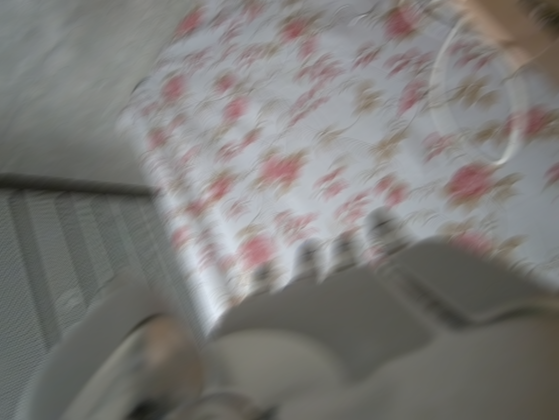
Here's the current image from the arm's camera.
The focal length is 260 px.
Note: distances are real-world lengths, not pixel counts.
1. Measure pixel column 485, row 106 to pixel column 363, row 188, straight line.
23.3 cm
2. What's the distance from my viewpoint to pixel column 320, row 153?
62.9 cm
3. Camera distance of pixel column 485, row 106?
53.3 cm
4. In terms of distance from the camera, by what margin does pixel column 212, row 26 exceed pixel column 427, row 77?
21.9 cm
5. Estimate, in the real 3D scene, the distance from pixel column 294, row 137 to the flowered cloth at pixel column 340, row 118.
11.1 cm
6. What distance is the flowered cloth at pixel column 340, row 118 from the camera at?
62.2 cm
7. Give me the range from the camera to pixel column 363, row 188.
59.0 cm
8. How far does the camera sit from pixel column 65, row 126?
101.1 cm
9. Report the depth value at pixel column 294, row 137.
65.7 cm
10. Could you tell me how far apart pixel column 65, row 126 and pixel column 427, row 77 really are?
129.6 cm
